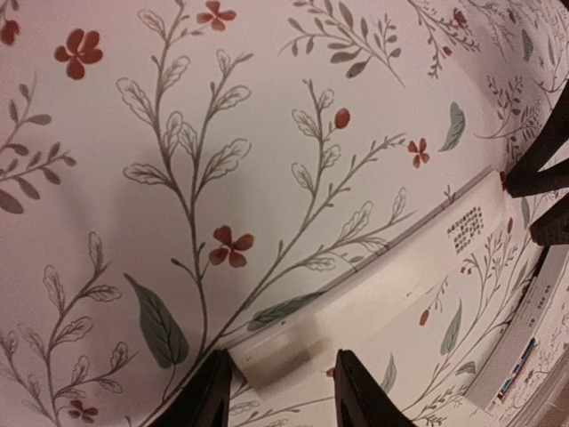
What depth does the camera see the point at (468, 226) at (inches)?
~4.9 inches
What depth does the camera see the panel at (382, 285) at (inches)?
~4.3 inches
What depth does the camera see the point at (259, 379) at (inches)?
~3.8 inches
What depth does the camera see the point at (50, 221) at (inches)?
~2.9 inches
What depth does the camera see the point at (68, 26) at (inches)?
~2.7 inches
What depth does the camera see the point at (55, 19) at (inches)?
~2.6 inches
